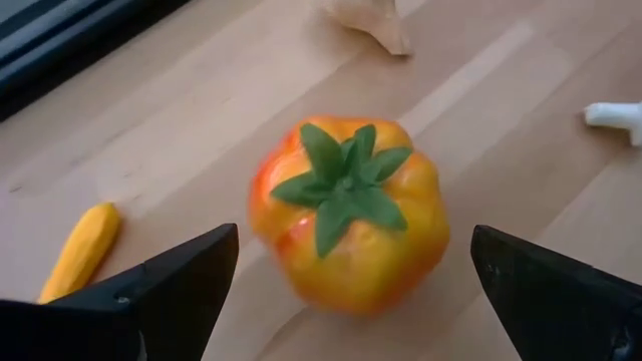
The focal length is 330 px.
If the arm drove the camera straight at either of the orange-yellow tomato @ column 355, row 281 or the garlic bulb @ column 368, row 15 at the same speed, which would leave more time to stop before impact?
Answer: The garlic bulb.
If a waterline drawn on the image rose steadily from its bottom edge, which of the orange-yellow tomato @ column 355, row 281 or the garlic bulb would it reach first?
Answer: The orange-yellow tomato.
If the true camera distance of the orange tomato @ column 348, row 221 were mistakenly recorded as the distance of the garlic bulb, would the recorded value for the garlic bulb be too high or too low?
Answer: Too low.
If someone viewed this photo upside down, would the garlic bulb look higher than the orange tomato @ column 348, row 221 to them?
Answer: No.
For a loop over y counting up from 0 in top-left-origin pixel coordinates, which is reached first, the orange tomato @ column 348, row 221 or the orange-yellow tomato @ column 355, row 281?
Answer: The orange tomato.
